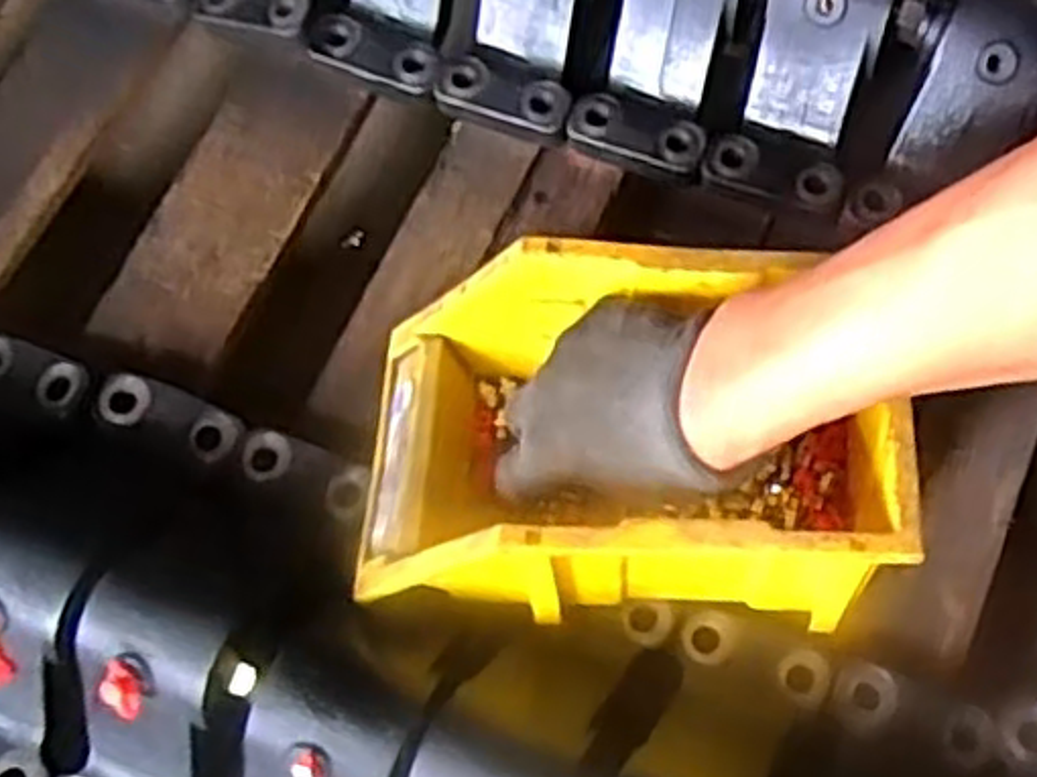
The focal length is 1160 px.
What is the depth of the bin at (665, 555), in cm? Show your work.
Opposite edges: (373, 444), (915, 440)
Physical size ≈ 25.7 cm
Size in pixels = sqrt((915 - 373)^2 + (444 - 440)^2) = 542 px
Distance = focal length * physical size / size in pixels = 1160 * 25.7 / 542 = 55.0 cm
